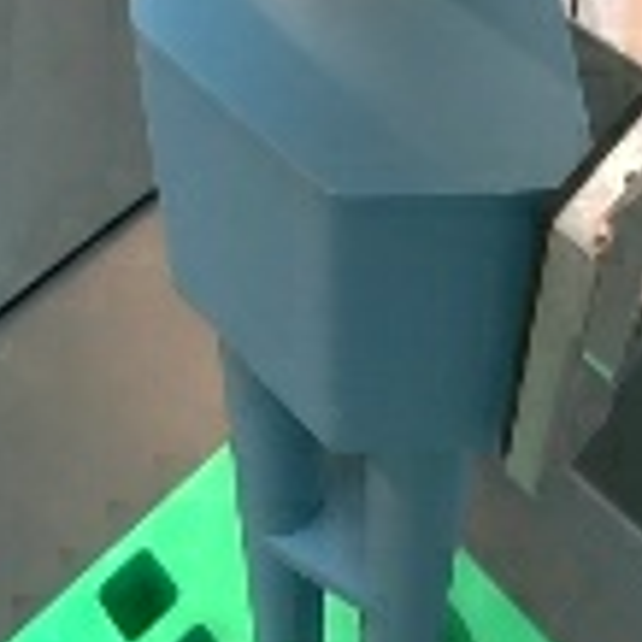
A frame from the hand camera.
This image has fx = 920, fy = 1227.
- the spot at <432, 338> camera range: 5.3 inches
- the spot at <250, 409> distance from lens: 7.1 inches
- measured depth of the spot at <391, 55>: 5.3 inches
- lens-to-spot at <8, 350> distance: 20.9 inches
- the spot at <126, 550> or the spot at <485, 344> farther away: The spot at <126, 550>
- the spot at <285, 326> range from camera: 5.6 inches
